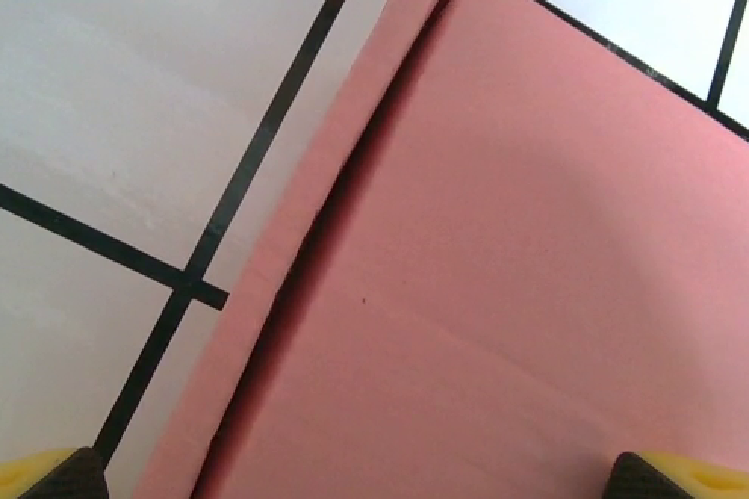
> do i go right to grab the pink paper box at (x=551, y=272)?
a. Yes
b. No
a
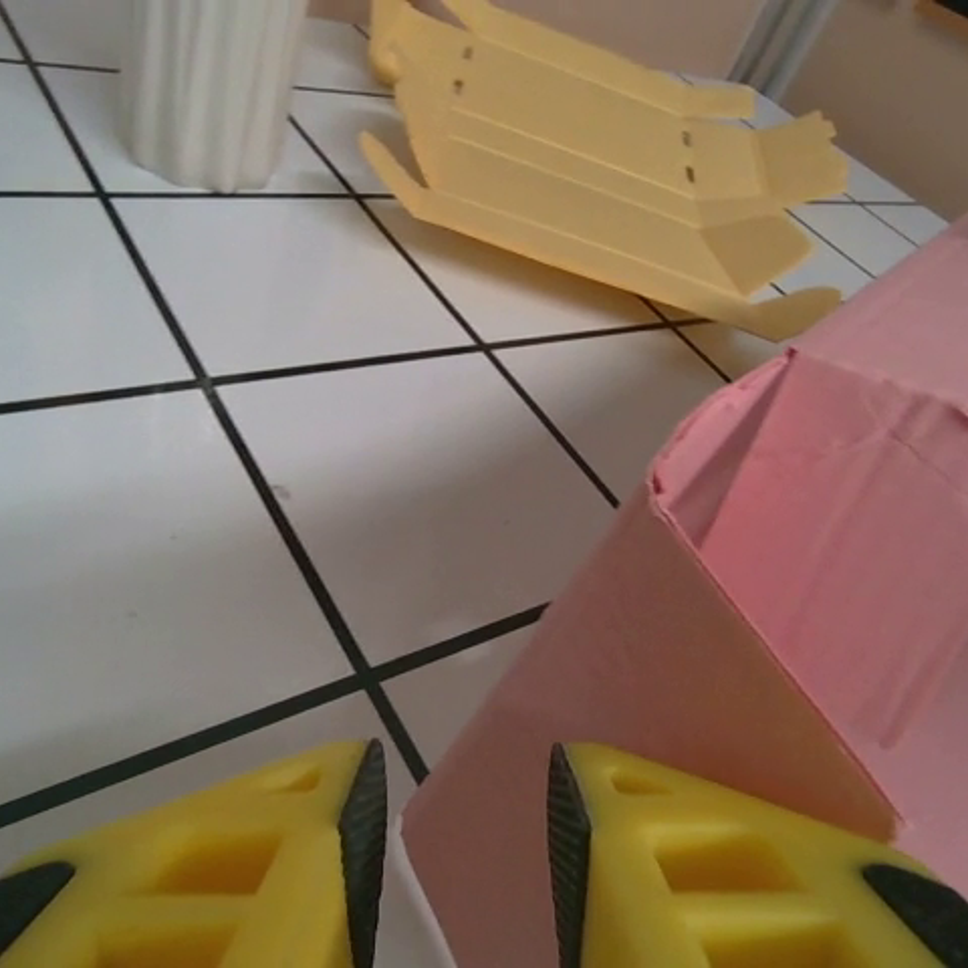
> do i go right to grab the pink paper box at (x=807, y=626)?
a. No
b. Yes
b
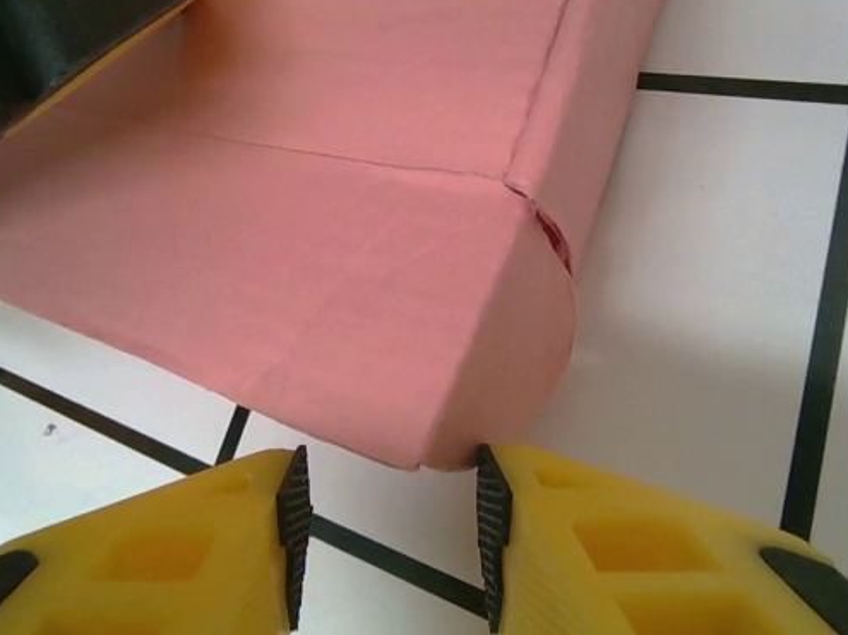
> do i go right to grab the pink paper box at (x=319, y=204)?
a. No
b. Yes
a
